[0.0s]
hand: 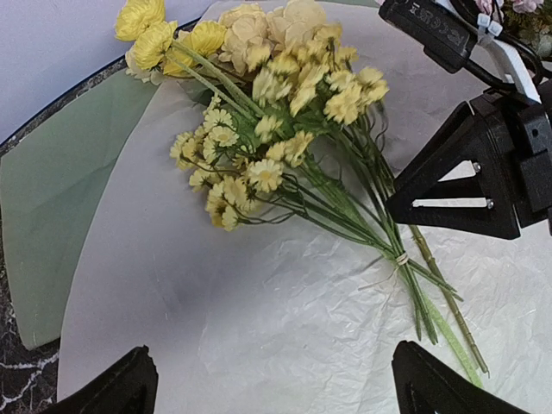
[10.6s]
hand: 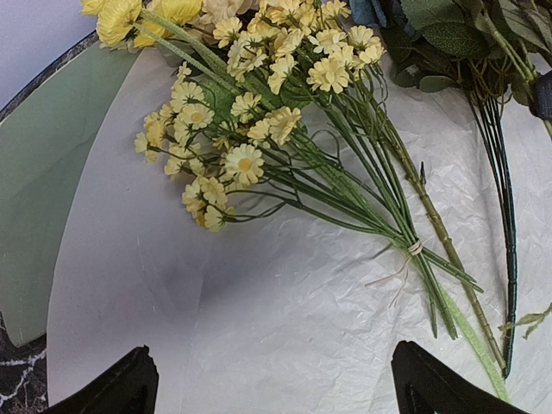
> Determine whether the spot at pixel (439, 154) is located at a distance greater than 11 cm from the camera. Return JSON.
{"result": true}
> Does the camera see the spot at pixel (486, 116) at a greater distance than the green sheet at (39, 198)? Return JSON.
{"result": false}
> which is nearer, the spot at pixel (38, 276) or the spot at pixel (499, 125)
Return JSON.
{"result": "spot at pixel (499, 125)"}
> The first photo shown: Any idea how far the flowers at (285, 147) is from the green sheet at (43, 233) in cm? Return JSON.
{"result_cm": 26.1}
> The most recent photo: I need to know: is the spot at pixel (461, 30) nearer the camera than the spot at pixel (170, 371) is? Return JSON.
{"result": true}
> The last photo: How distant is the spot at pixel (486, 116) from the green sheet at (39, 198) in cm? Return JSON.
{"result_cm": 39.8}
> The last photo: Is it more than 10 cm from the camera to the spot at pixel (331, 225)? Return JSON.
{"result": true}
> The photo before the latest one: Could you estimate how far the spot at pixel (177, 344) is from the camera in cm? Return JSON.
{"result_cm": 21.5}
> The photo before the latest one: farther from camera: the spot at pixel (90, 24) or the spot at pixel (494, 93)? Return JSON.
{"result": "spot at pixel (90, 24)"}
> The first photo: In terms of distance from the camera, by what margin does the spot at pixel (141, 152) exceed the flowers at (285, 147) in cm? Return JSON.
{"result_cm": 6.3}
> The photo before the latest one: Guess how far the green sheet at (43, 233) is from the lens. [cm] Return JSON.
{"result_cm": 24.8}
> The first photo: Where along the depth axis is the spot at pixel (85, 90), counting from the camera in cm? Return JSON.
{"result_cm": 31.6}
